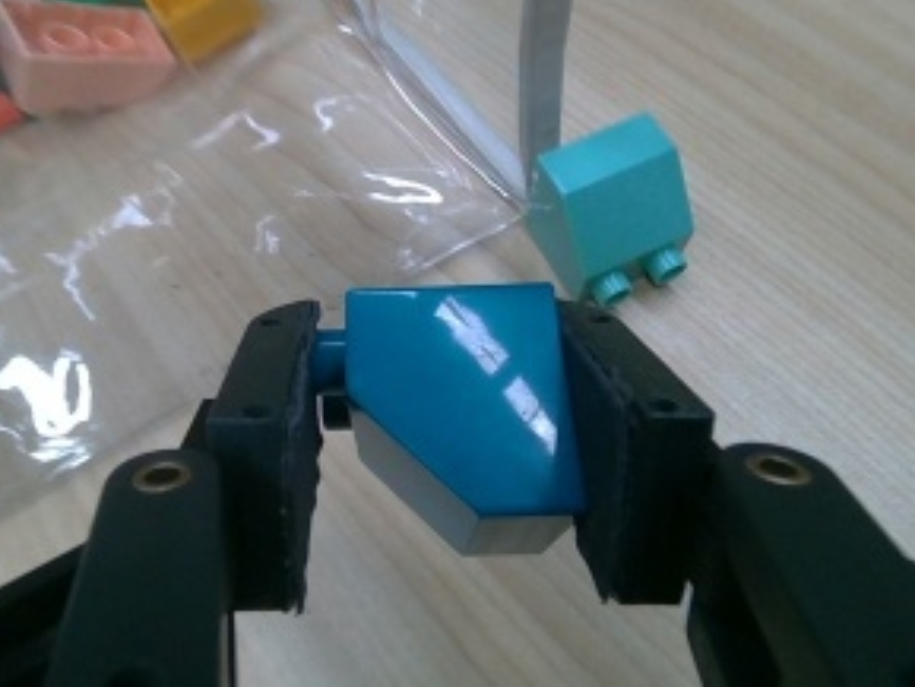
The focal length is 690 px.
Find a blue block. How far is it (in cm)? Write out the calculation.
Location: (609, 210)
Endpoints: (538, 244), (682, 187)
Size in the image = sqrt((682 - 538)^2 + (244 - 187)^2) = 155 px
Physical size ≈ 3.8 cm
Distance = focal length * physical size / size in the image = 690 * 3.8 / 155 = 16.9 cm
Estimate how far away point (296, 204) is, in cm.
20.8
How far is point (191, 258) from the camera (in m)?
0.203
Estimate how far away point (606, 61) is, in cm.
21.9
